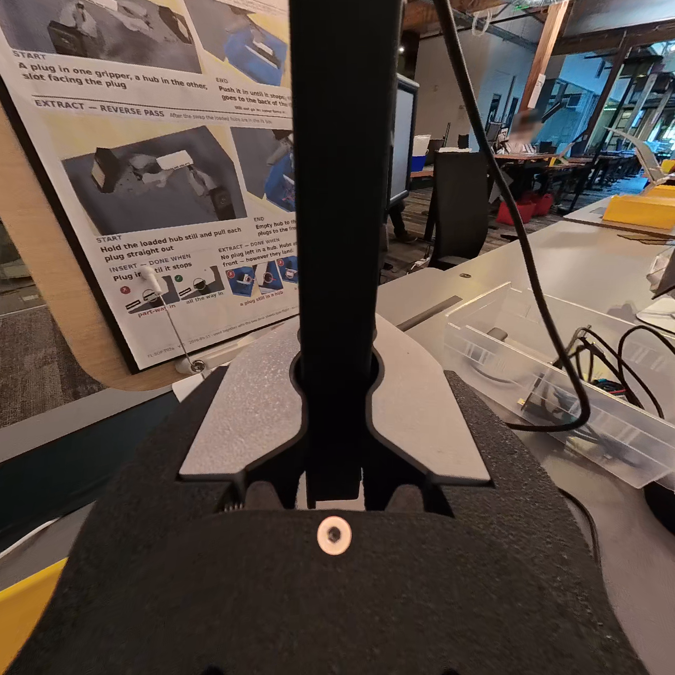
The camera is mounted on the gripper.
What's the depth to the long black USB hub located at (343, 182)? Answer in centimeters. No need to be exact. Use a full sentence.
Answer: The long black USB hub located at (343, 182) is at a depth of 6 cm.
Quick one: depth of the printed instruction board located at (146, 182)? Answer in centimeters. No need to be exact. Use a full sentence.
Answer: The printed instruction board located at (146, 182) is at a depth of 23 cm.
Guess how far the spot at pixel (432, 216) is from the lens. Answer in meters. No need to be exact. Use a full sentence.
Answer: The spot at pixel (432, 216) appears at a camera distance of 3.05 m.
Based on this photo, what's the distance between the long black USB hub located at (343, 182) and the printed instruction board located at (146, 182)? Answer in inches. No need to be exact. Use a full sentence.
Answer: The estimated distance from the printed instruction board located at (146, 182) to the long black USB hub located at (343, 182) is 10 in.
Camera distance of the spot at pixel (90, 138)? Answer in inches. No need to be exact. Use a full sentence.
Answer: In this image, the depth of the spot at pixel (90, 138) is roughly 8 in.
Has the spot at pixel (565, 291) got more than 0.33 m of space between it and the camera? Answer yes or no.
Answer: yes
